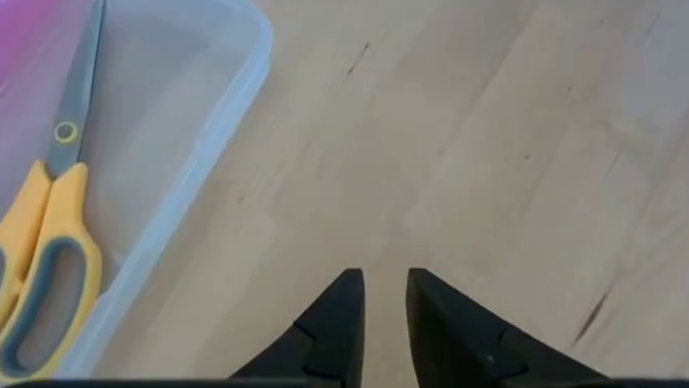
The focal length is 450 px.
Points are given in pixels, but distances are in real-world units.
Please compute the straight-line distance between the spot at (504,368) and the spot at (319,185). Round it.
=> About 0.17 m
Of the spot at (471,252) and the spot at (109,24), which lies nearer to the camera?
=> The spot at (471,252)
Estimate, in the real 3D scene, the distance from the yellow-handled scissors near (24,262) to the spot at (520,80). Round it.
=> About 0.26 m
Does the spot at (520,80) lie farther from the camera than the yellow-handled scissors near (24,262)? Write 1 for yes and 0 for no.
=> 1
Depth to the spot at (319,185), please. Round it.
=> About 0.22 m
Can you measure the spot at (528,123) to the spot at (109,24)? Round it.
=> About 0.23 m
